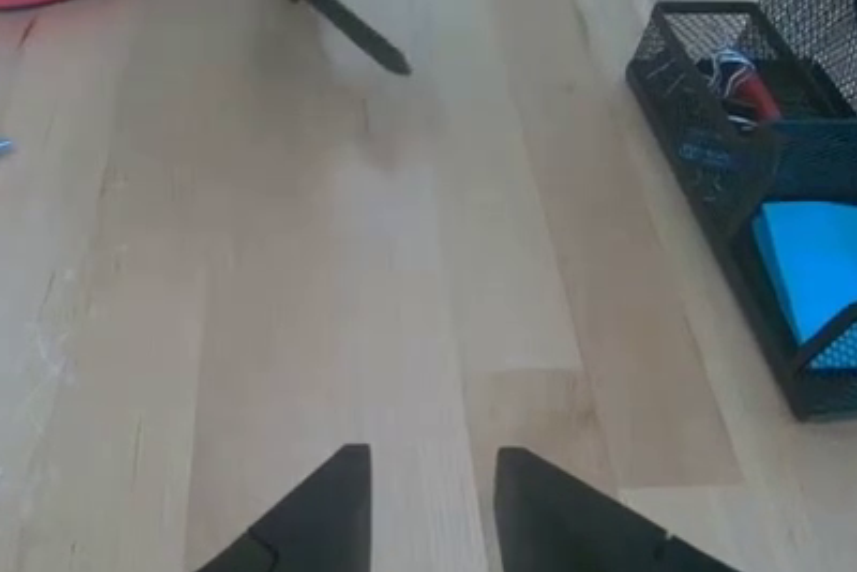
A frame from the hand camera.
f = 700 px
Hey, is the blue block at pixel (851, 275) within 57 cm of your fingertips right now? Answer yes or no.
=> yes
